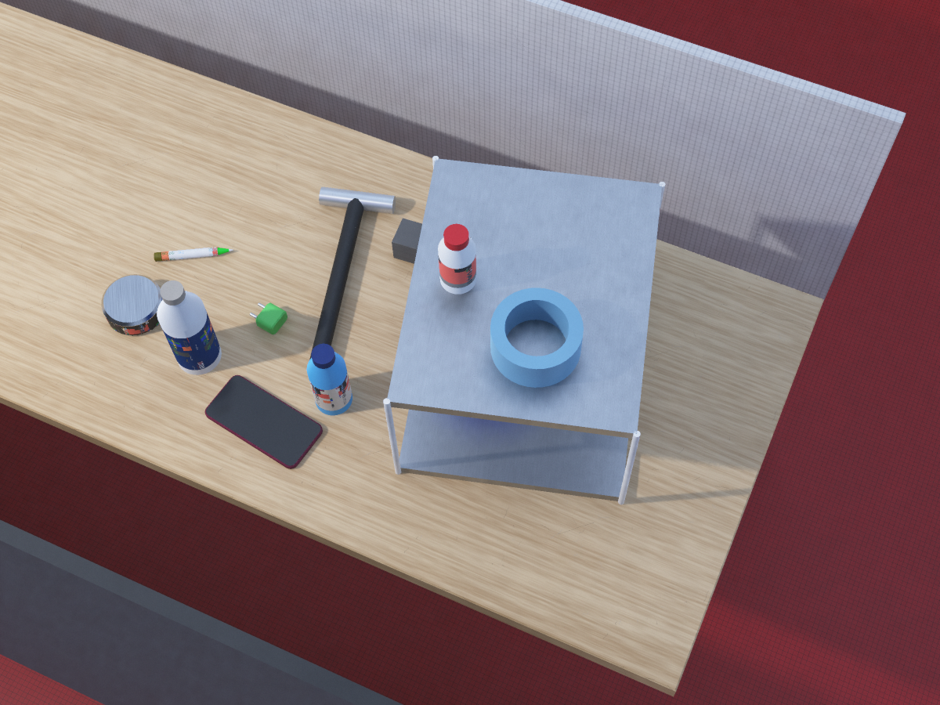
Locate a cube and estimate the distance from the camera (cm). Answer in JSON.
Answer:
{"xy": [406, 240], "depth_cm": 186.5}

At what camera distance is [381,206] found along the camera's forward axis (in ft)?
6.30

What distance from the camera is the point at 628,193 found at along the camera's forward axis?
1.69m

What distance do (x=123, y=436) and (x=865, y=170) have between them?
1.13 metres

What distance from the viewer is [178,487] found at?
2.72 m

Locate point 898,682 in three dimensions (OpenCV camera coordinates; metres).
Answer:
(0.823, 0.633, 2.511)

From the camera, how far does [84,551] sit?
8.733 feet

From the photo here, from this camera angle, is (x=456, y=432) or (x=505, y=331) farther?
(x=456, y=432)

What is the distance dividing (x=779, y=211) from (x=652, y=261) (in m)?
0.53

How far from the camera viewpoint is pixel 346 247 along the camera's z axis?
188.3 centimetres

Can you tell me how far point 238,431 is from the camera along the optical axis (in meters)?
1.77

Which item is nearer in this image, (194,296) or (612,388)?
(612,388)

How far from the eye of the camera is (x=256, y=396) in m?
1.79

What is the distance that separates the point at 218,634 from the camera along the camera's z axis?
4.498ft

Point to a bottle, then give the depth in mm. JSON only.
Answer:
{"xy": [457, 260], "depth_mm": 1558}

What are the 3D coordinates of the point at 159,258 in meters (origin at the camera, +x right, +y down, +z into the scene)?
(-0.450, -0.137, 1.897)

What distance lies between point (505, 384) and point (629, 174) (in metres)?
0.73

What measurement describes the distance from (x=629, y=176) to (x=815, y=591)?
0.97 meters
